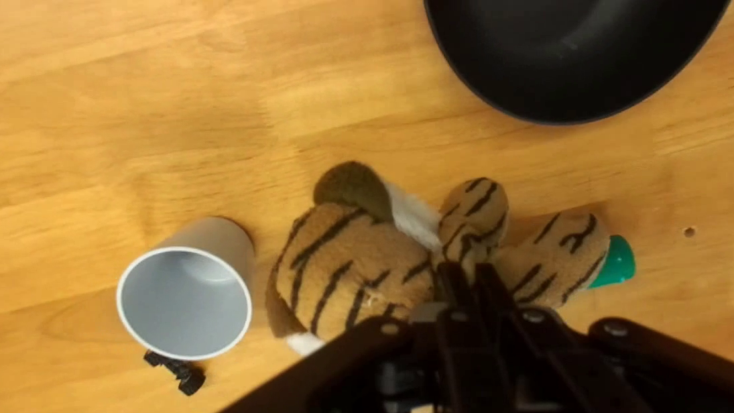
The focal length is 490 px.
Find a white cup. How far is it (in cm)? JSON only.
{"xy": [184, 299], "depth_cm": 35.2}
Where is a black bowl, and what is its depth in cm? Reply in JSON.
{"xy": [563, 61], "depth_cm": 32.4}
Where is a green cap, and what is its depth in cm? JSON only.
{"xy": [619, 265], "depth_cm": 35.4}
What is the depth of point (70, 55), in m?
0.318
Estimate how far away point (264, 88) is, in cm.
33.3
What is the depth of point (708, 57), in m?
0.341
